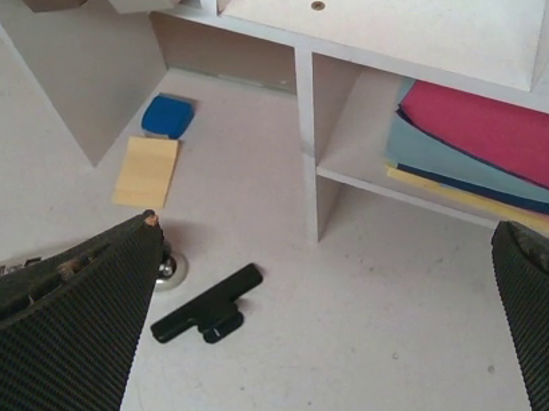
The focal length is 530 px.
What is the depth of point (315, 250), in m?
0.487
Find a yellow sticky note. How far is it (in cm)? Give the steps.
Location: (142, 184)
Endpoints: (123, 166), (169, 178)
Apparent span = √((169 - 123)² + (178 - 166)²) = 48 px
True span ≈ 5.0 cm
Depth = focal length × true span / apparent span = 530 × 5.0 / 48 = 55.2 cm
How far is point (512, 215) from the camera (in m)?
0.365
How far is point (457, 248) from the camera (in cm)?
48.9
